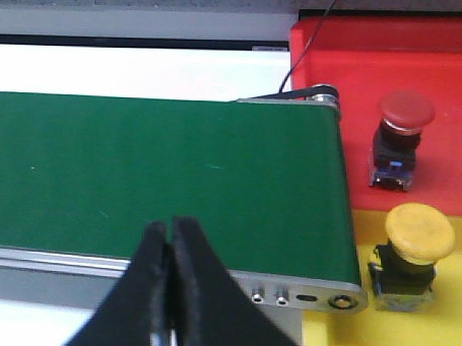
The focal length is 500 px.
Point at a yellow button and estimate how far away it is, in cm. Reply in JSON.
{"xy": [418, 230], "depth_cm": 29.4}
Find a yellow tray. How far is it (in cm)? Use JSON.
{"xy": [446, 340], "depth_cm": 32.3}
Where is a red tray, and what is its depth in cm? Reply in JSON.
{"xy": [371, 56], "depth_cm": 53.1}
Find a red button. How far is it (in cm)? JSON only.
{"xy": [405, 109], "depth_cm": 37.1}
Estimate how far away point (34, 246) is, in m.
0.315
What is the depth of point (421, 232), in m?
0.293
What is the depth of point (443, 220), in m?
0.297
